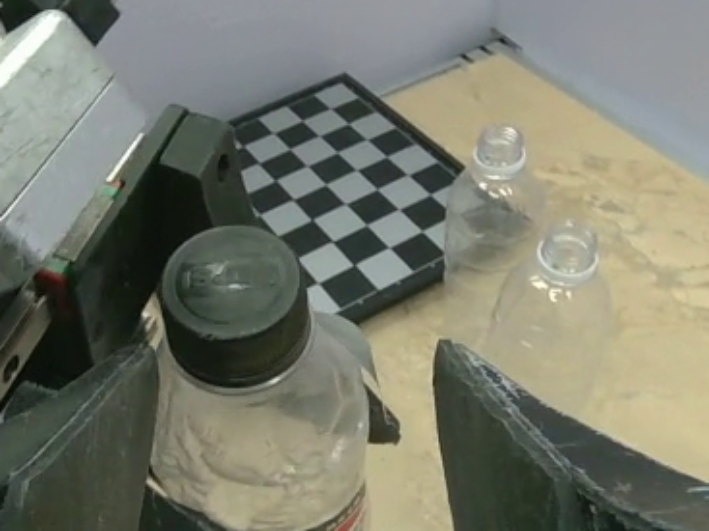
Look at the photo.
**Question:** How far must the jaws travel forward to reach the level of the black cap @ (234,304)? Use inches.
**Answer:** Approx. 0.4in

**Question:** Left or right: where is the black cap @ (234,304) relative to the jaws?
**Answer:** Left

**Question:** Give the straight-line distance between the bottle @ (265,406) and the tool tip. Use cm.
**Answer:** Approx. 1.8cm

